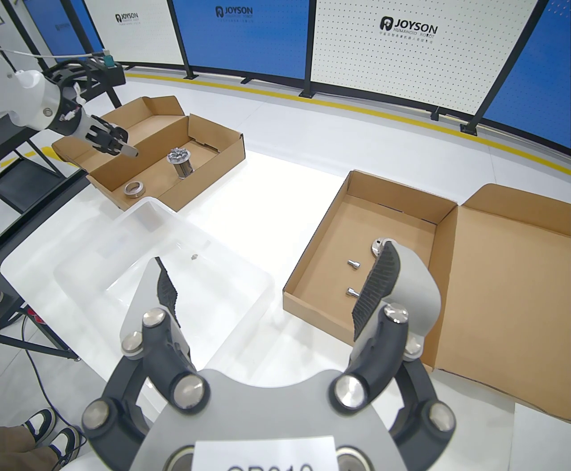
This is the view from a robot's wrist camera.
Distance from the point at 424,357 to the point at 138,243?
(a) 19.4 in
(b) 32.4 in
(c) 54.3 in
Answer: a
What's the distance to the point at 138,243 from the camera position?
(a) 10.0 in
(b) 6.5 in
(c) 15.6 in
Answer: c
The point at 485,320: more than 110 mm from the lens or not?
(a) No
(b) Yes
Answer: b
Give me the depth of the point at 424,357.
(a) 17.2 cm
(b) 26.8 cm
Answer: b
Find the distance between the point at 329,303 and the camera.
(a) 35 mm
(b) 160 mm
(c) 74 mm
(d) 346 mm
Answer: d
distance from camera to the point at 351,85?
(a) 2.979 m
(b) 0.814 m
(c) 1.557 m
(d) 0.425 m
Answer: c
